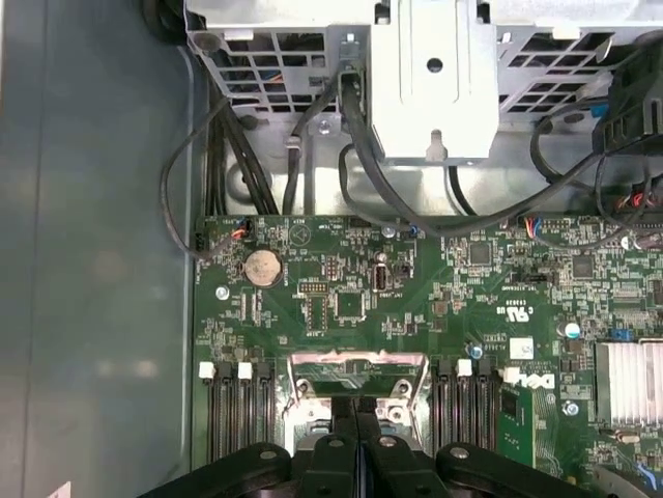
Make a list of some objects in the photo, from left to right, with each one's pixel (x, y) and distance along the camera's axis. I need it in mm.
black cable: [159, 17]; 174 mm
black memory slot: [212, 433]; 226 mm
black cable: [221, 153]; 252 mm
black cable: [223, 103]; 224 mm
black memory slot: [244, 421]; 226 mm
black cable: [252, 170]; 246 mm
black memory slot: [265, 409]; 226 mm
black cable: [330, 91]; 209 mm
black cable: [342, 166]; 237 mm
black cable: [355, 123]; 166 mm
black cable: [455, 185]; 237 mm
black memory slot: [464, 406]; 224 mm
black memory slot: [483, 427]; 222 mm
green circuit board: [491, 338]; 229 mm
black cable: [542, 166]; 221 mm
black cable: [601, 169]; 224 mm
black cable: [626, 226]; 218 mm
silver heatsink: [629, 376]; 216 mm
black plastic connector: [632, 123]; 167 mm

